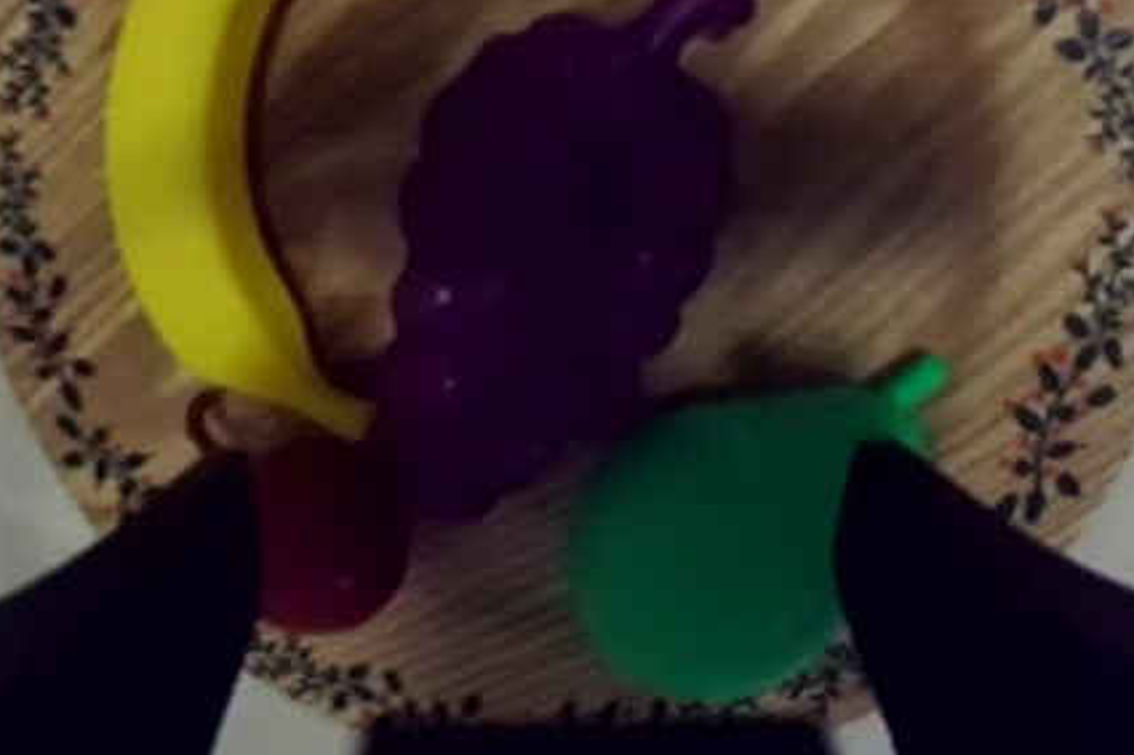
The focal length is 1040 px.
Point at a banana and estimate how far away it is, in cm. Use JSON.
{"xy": [204, 132], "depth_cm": 22.8}
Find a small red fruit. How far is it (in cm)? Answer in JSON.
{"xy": [329, 548], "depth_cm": 23.5}
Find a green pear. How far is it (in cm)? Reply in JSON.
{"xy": [724, 548], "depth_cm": 20.1}
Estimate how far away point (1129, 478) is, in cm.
23.9
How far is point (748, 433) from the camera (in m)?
0.21
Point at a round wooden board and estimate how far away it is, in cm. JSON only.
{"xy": [913, 78], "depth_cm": 22.6}
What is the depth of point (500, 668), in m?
0.28
